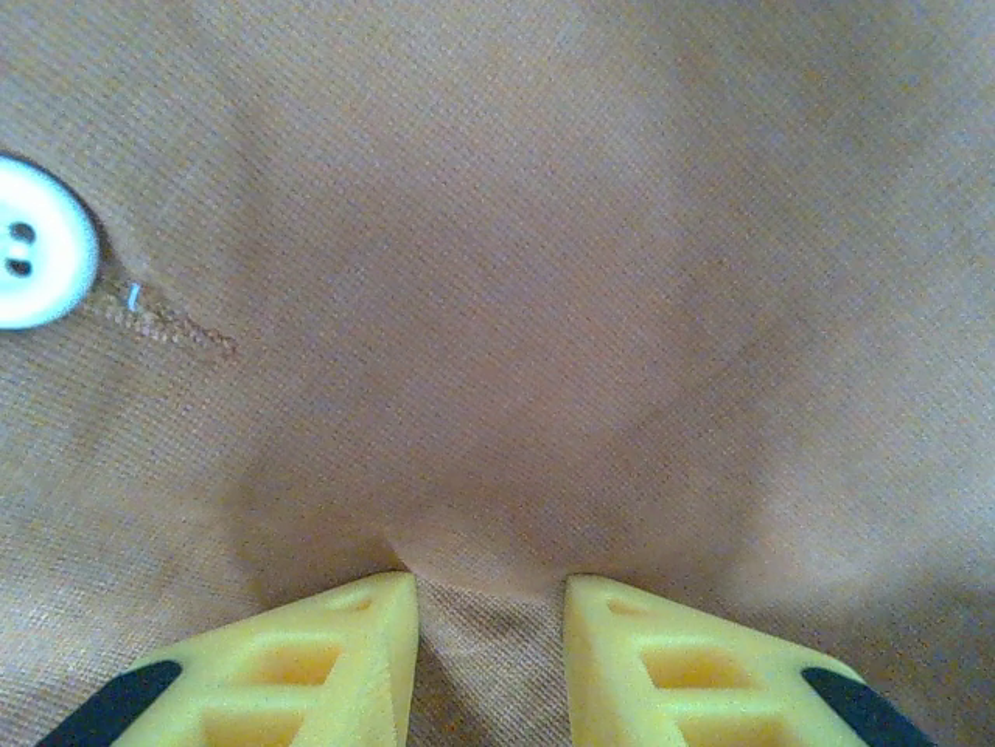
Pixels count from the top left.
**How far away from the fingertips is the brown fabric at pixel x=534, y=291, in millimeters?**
49 millimeters

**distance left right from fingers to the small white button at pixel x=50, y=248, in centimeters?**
left by 4.8 centimeters

